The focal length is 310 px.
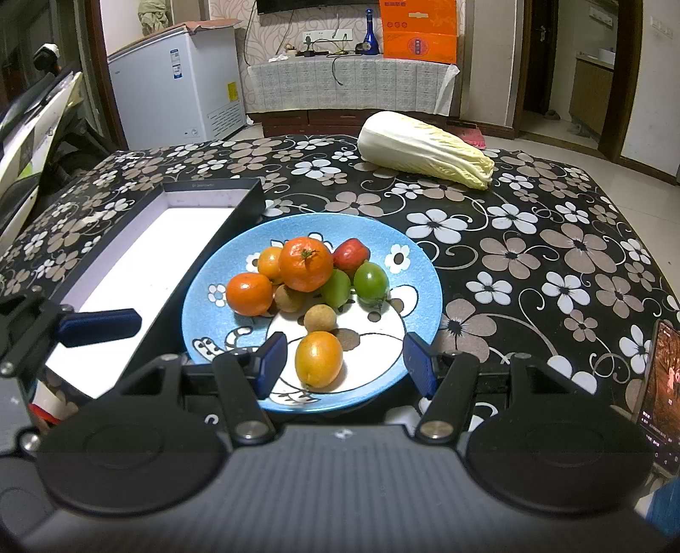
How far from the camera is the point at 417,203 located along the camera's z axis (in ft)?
1.29

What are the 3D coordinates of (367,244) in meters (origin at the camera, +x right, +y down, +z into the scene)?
(0.022, -0.016, 0.305)

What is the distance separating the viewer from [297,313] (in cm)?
26.1

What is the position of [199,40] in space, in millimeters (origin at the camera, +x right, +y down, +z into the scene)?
(-883, -1343, 1419)

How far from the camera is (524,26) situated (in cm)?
135.5

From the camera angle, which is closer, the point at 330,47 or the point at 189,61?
the point at 189,61

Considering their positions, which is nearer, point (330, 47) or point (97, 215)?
point (97, 215)

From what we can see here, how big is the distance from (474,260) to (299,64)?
5.690ft

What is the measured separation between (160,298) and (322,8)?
7.182ft

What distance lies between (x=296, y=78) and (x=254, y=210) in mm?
1628

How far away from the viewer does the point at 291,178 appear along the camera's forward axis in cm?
45.7

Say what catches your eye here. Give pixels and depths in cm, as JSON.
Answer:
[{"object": "flower-patterned tablecloth", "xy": [532, 238], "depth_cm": 33.2}, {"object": "orange box", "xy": [419, 37], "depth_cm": 134.1}, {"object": "blue bottle", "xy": [371, 35], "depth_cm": 158.6}, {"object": "napa cabbage", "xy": [425, 149], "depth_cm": 41.1}, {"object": "white chest freezer", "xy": [177, 91], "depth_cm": 156.8}]

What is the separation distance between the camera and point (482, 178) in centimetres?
40.0

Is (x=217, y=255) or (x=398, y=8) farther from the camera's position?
(x=398, y=8)

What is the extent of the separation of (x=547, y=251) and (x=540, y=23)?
3.39m

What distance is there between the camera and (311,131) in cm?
185.9

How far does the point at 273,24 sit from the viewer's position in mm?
1734

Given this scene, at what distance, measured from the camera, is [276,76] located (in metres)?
1.63
